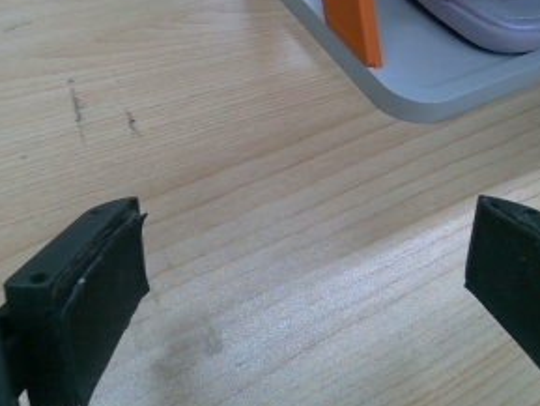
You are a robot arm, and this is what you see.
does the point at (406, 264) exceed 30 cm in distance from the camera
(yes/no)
No.
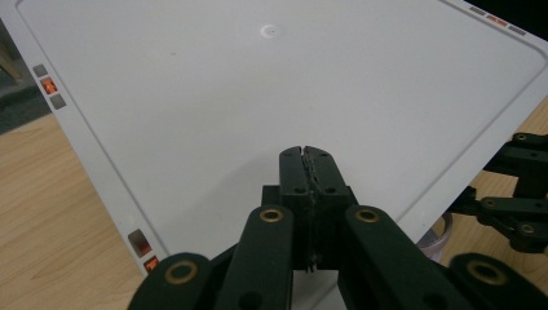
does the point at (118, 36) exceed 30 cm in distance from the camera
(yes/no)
No.
